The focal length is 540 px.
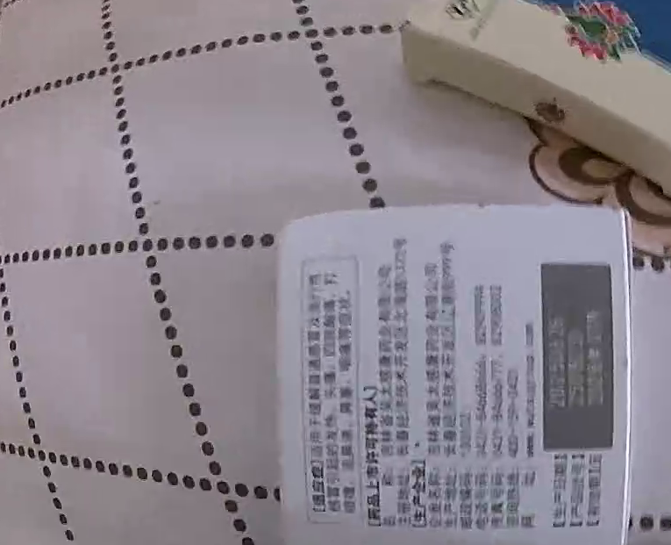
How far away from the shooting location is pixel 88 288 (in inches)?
5.22

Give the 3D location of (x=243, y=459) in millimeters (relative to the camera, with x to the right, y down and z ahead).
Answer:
(-22, 41, 116)

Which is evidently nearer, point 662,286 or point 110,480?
point 662,286

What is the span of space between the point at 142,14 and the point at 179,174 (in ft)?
0.207

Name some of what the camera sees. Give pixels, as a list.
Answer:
- flattened carton (457,502)

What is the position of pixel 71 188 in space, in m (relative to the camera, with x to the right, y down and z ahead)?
(-0.076, -0.028, 0.141)

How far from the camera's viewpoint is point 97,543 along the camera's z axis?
12.4cm

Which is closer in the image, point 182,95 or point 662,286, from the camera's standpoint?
point 662,286

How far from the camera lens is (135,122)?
5.44 inches

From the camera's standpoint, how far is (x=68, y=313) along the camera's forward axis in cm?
13.3

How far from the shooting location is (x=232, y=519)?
0.114m

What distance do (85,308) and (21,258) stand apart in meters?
0.035

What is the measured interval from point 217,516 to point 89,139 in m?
0.109

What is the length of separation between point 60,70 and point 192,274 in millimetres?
95

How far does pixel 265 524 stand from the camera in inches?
4.37

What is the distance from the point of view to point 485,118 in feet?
0.378

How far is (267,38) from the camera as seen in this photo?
0.434 ft

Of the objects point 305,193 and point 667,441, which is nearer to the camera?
point 667,441
